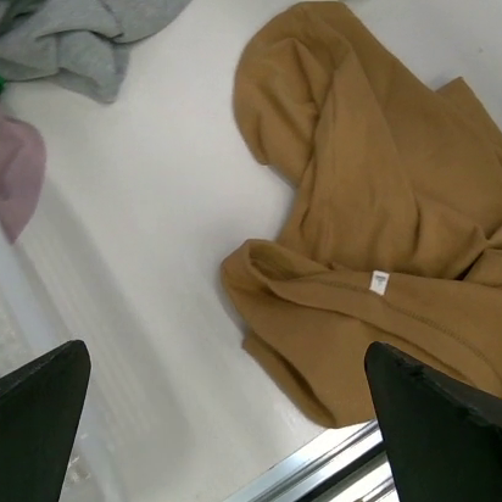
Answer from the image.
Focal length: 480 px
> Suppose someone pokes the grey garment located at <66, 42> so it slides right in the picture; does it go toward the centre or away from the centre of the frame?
Toward the centre.
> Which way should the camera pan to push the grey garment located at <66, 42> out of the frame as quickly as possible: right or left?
Right.
